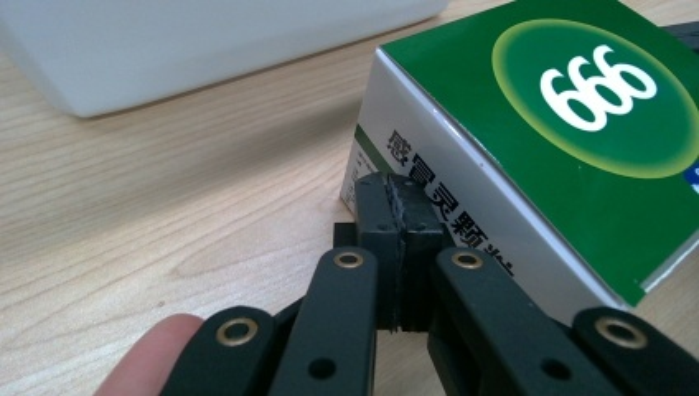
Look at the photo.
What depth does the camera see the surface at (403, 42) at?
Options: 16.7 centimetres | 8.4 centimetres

8.4 centimetres

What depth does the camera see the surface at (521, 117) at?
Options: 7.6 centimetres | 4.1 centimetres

7.6 centimetres

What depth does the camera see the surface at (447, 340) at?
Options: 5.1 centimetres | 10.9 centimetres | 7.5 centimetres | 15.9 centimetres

7.5 centimetres

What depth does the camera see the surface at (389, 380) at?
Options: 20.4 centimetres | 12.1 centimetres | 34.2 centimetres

12.1 centimetres

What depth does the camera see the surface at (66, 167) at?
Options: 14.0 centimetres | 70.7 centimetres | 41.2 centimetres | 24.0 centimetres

14.0 centimetres

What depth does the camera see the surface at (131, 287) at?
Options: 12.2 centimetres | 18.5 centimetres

12.2 centimetres

